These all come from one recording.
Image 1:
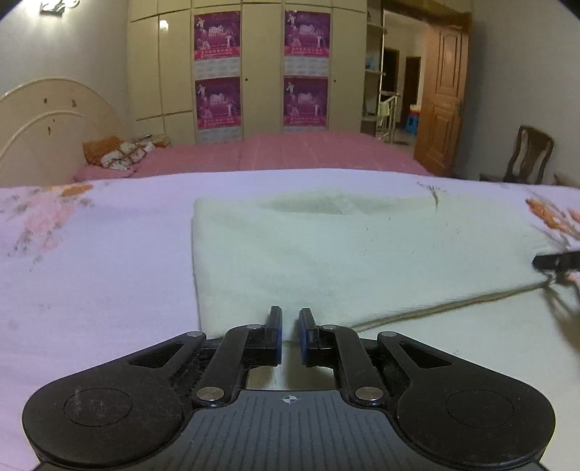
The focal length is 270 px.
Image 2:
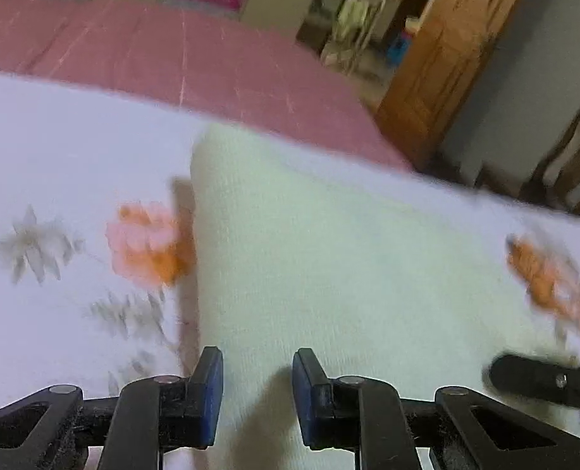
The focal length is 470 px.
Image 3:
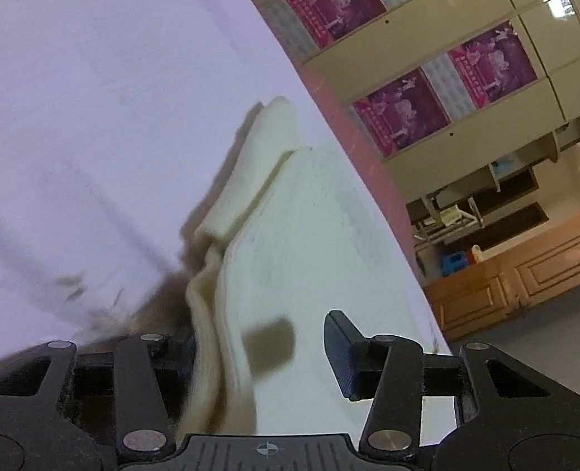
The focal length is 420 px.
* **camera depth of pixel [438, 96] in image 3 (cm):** 219.6
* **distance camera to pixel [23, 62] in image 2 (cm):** 90.4
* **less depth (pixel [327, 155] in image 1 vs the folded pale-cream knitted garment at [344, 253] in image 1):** folded pale-cream knitted garment at [344, 253] in image 1
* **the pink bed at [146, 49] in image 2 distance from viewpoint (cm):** 115.3
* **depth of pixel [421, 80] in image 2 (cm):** 306.2
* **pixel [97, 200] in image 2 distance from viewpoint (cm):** 20.9
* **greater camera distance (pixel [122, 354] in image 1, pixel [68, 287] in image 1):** pixel [68, 287] in image 1
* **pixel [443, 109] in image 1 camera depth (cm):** 234.1
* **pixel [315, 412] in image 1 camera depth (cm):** 5.8
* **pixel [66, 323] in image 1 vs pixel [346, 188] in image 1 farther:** pixel [346, 188] in image 1
